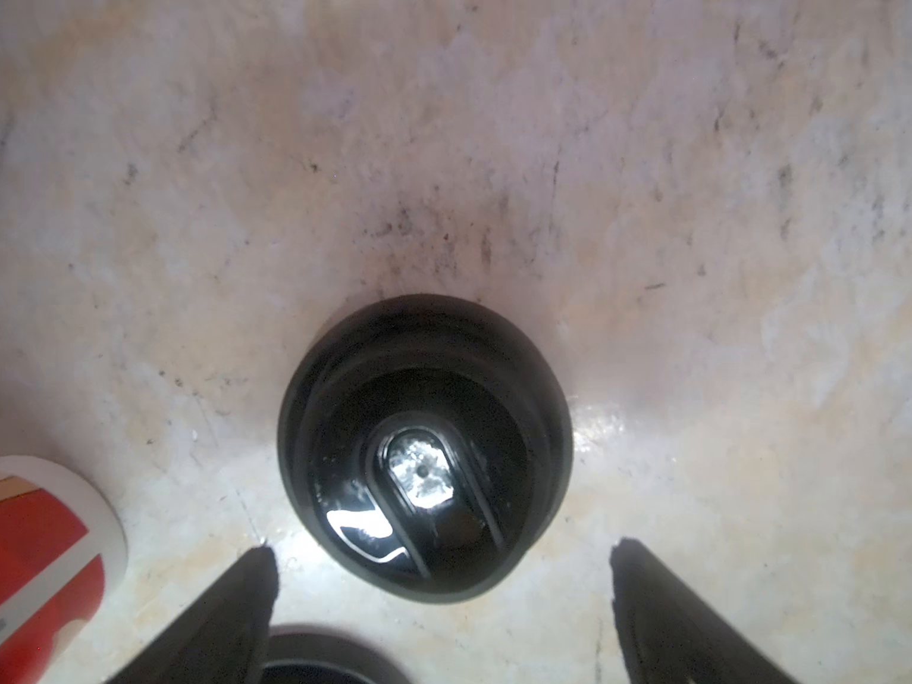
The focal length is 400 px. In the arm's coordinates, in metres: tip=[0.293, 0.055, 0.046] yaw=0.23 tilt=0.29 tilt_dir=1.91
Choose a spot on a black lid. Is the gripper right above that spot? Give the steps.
Black lid: pixel (424, 445)
Where the gripper would land: (444, 527)
Offset right in the image ≈ -0.006 m
Offset up in the image ≈ 0.024 m
Image right, in the arm's axes = (cos(yaw), sin(yaw)) = (cos(0.23), sin(0.23)) = (0.974, 0.228)
Image up, in the arm's axes = (-sin(yaw), cos(yaw)) = (-0.228, 0.974)
Move = offset right · image right + offset up · image up = -0.006 · (0.974, 0.228) + 0.024 · (-0.228, 0.974) = (-0.011, 0.022) m
New position = tip + move = (0.293, 0.055) + (-0.011, 0.022) = (0.282, 0.077) m
Length of the move = √((-0.011)² + 0.022²) = 0.025 m
Lined up (within 0.02 m)? 0.025 ≥ 0.02, so no
